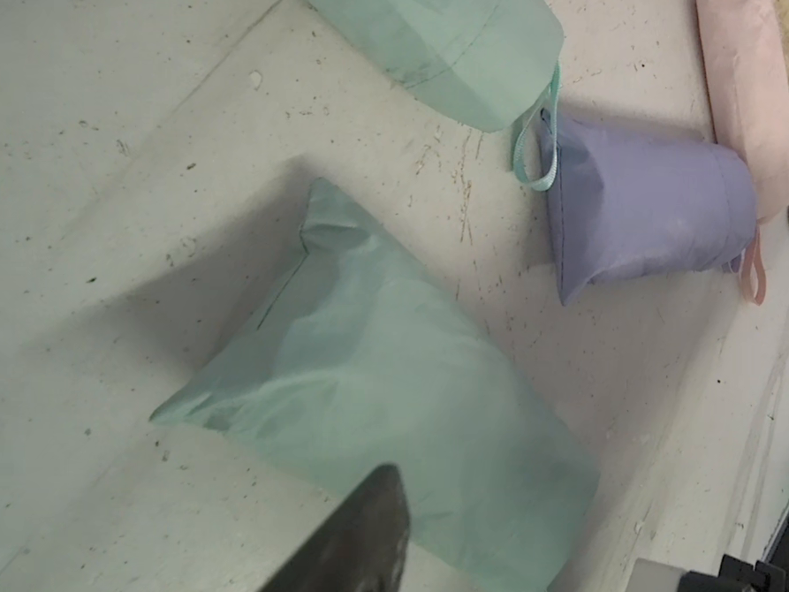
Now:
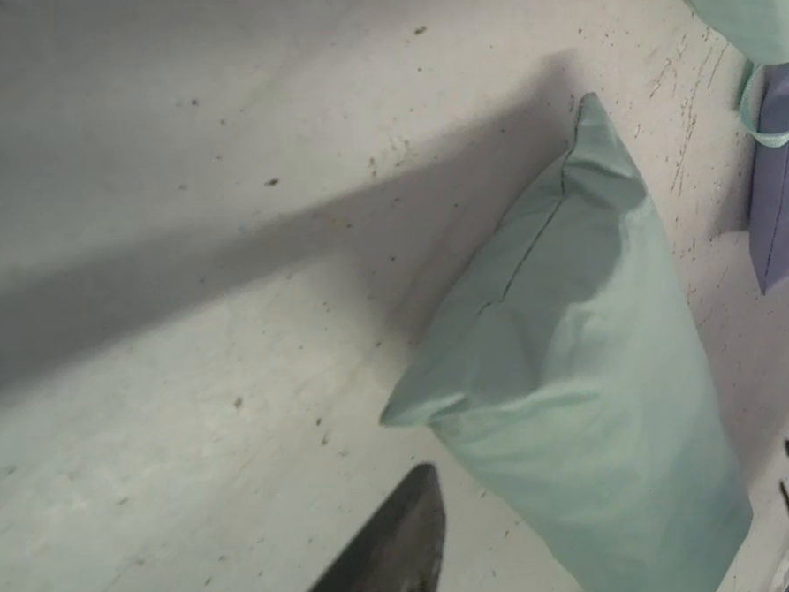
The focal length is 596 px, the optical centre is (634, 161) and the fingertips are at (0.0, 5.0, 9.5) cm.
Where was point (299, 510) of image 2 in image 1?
[151, 511]
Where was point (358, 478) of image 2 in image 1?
[200, 486]
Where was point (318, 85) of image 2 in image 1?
[117, 214]
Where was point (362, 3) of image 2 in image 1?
[141, 158]
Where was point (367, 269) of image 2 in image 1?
[179, 330]
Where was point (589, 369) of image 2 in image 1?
[318, 362]
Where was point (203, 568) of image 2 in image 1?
[77, 556]
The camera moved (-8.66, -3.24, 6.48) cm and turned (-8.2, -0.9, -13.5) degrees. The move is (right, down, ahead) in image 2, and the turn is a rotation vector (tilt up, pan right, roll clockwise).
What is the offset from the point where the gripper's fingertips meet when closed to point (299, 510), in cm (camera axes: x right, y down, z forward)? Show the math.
Same point in image 1: (151, 511)
Lens distortion: small
With the camera's turn undone = (151, 511) rotated by (8.2, 0.9, 13.5) degrees = (139, 292)
Parallax in y = 292 − 510 = -218 px
Pixels from centre = 292 − 161 = 131 px
Depth = (focal length × move down − pixels from centre × move ahead) ÷ parallax = (596 × (-3.24) − 131 × 6.48) ÷ (-218) = (-1931.04 − 848.88) ÷ (-218) = -2779.92 ÷ (-218) = 12.8 cm
Right of the camera ≈ -7.2 cm
Down from the camera ≈ 7.0 cm
From the fingertips = (right, down, depth) − fingertips = (-7.2, 7.0, 12.8) − (0.0, 5.0, 9.5) = (-7.2, 2.0, 3.3) cm
Is that point where the fingertips would close? no
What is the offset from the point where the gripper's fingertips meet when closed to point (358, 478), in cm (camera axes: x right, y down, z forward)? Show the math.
Same point in image 1: (200, 486)
Lens distortion: small
With the camera's turn undone = (200, 486) rotated by (8.2, 0.9, 13.5) degrees = (186, 281)
Parallax in y = 281 − 478 = -197 px
Pixels from centre = 281 − 161 = 120 px
Depth = (focal length × move down − pixels from centre × move ahead) ÷ parallax = (596 × (-3.24) − 120 × 6.48) ÷ (-197) = (-1931.04 − 777.6) ÷ (-197) = -2708.64 ÷ (-197) = 13.7 cm
Right of the camera ≈ -6.4 cm
Down from the camera ≈ 6.8 cm
From the fingertips = (right, down, depth) − fingertips = (-6.4, 6.8, 13.7) − (0.0, 5.0, 9.5) = (-6.4, 1.8, 4.2) cm
Is that point where the fingertips would close? no
